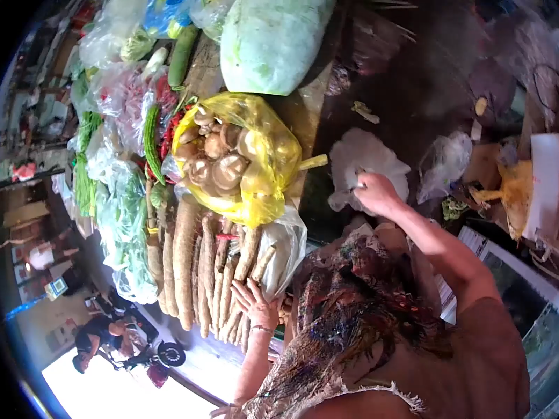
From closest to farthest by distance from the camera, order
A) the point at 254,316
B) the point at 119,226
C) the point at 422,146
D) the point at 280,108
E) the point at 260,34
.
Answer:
the point at 260,34 → the point at 280,108 → the point at 254,316 → the point at 119,226 → the point at 422,146

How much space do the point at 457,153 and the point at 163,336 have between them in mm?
3427

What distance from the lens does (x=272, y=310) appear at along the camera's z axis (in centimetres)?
51.5

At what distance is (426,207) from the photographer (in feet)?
3.027

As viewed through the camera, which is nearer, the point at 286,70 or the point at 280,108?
the point at 286,70

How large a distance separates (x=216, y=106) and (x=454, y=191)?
110.4 cm

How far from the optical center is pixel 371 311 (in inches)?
10.19

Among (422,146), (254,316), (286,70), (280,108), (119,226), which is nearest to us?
(286,70)

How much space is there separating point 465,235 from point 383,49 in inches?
39.03

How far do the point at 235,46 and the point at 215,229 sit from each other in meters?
0.420

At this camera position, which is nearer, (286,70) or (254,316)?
(286,70)

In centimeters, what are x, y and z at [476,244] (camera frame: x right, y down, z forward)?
(87.2, 16.2, 64.8)

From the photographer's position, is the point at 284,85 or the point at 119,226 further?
the point at 119,226

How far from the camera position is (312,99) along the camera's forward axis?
1.308 ft

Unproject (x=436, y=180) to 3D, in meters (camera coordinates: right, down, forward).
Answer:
(0.789, -0.149, 0.869)

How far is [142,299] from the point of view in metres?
0.655

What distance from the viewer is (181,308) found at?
2.018 ft

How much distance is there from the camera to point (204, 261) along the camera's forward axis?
55.6 cm

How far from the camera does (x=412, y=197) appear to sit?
95.9 cm

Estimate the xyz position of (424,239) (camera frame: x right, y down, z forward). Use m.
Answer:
(0.243, 0.052, 0.301)

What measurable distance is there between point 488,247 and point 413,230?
698 millimetres

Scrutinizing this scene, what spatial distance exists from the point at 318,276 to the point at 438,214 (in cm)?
79.8

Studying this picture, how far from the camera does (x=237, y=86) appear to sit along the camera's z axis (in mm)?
343
